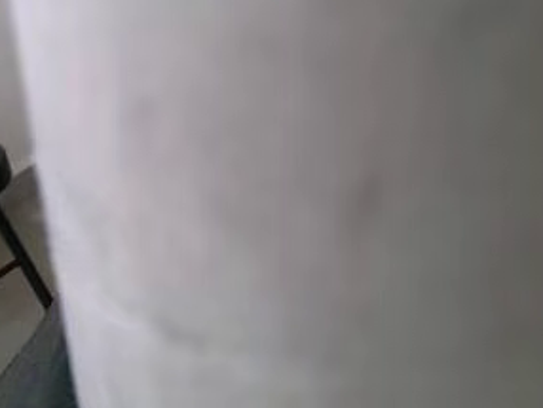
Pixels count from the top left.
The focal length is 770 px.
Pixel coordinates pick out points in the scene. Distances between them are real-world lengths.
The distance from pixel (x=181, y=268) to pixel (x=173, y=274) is 1 millimetre.
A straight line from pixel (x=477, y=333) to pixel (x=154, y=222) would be 26 millimetres long.
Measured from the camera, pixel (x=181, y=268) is 61 millimetres away.
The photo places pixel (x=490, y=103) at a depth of 51 millimetres.
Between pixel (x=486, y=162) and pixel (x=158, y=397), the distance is 34 millimetres.
